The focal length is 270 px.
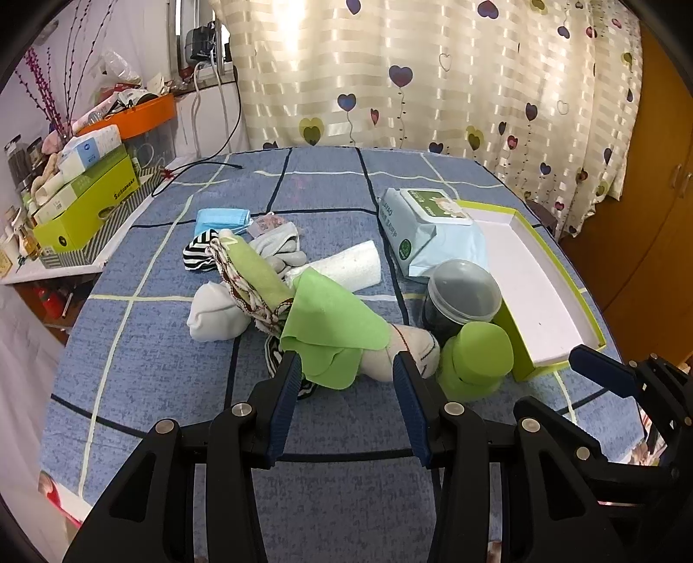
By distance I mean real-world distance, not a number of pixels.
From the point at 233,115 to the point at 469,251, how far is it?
0.710m

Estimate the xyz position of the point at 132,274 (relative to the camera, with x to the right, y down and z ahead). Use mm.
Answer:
(-299, -23, 288)

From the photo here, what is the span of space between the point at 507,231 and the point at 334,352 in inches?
14.86

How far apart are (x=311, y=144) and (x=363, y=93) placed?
19.0 centimetres

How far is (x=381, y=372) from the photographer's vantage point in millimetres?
196

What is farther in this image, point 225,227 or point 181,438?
point 225,227

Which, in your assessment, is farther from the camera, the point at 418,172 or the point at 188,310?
the point at 418,172

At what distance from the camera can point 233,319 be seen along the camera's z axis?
21.5 centimetres

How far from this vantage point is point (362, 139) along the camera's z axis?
604mm

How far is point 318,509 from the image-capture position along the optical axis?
0.469 feet

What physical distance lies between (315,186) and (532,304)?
0.388 m

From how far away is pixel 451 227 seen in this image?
0.843 ft

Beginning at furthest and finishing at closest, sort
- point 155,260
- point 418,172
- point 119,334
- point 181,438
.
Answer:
point 418,172, point 155,260, point 119,334, point 181,438

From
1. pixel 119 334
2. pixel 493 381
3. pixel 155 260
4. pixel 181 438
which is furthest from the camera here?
pixel 155 260

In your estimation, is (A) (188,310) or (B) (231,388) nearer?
(B) (231,388)

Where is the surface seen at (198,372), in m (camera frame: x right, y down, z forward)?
(-0.135, 0.075, 0.211)

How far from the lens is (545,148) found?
2.097 ft

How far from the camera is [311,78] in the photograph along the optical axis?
475 millimetres

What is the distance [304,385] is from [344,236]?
0.695 ft

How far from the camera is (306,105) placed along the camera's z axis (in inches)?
20.67

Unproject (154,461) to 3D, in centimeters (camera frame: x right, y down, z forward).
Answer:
(-5.5, 4.9, 5.0)

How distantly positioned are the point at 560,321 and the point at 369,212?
0.314 metres

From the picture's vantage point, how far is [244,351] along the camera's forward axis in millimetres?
229
